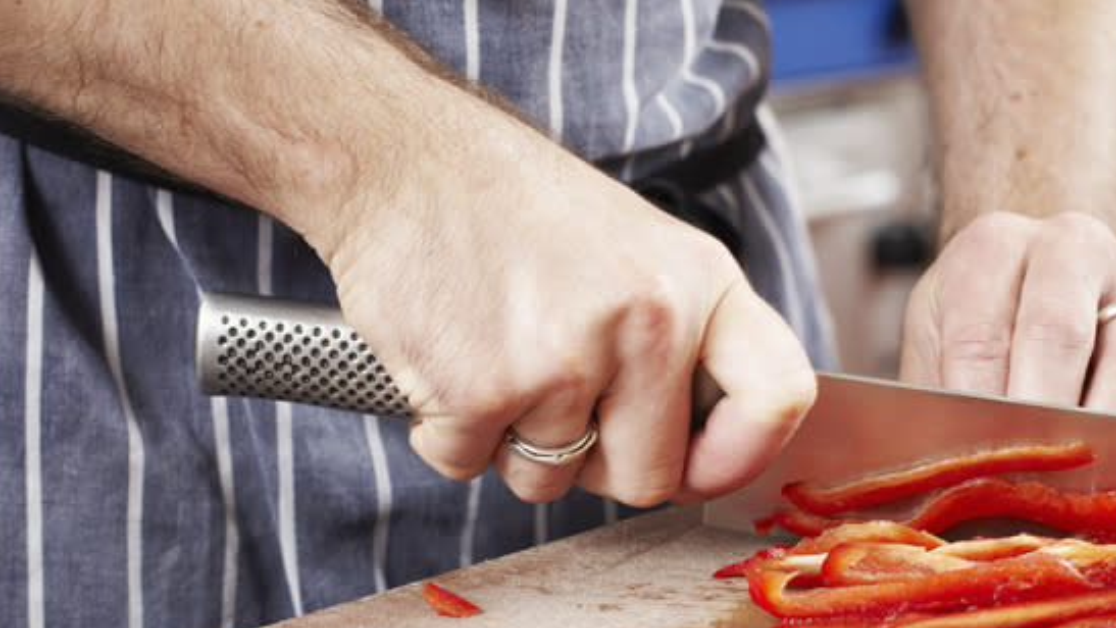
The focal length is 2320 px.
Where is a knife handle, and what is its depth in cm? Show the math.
Pixel: (317, 359)
Edge pixels: (194, 339), (708, 408)
Apparent size = √((708 - 194)² + (408 - 339)²) = 519 px
Physical size ≈ 11.5 cm
Distance = focal length · physical size / apparent size = 2320 · 11.5 / 519 = 51.4 cm
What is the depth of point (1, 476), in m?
0.560
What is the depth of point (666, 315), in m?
0.479
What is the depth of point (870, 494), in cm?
56.4
